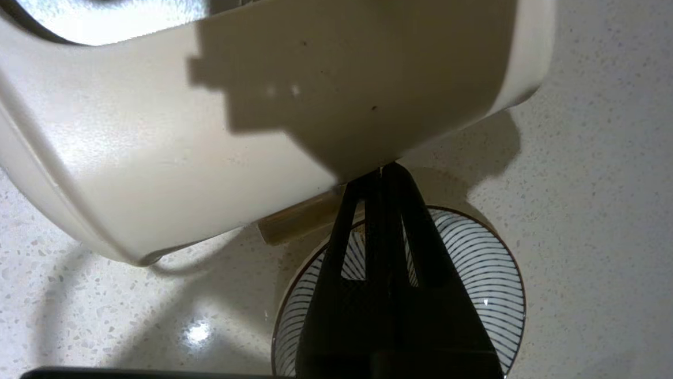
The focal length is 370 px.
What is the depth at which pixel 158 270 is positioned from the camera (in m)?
0.221

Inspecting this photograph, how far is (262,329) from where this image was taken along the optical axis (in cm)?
24.3

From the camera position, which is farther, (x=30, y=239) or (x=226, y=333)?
(x=226, y=333)

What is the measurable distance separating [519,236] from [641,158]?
134 millimetres

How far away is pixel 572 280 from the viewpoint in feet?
1.035

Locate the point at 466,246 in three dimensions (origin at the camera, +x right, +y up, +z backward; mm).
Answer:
(91, -40, -258)

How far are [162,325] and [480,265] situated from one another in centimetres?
21.5

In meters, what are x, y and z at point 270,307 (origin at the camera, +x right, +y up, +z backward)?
(-0.043, -0.077, -0.241)

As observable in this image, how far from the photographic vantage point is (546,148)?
289mm

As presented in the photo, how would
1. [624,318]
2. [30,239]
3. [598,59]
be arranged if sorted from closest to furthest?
[30,239] → [598,59] → [624,318]

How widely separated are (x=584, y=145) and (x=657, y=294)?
0.586ft

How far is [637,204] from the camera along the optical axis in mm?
322

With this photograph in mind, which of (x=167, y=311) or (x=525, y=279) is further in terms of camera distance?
(x=525, y=279)

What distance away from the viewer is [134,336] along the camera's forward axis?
0.228 metres

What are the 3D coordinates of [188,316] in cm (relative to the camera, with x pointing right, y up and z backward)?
(-9.2, -7.9, -23.2)

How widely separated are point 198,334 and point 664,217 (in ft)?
1.329

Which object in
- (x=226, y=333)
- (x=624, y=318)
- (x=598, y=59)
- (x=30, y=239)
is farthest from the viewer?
(x=624, y=318)

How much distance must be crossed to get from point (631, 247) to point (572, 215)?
7.8 cm

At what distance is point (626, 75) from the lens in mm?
296

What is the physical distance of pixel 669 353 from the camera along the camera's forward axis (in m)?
0.364

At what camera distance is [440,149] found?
26.7cm

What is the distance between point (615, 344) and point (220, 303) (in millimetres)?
358

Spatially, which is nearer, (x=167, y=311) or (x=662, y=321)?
(x=167, y=311)
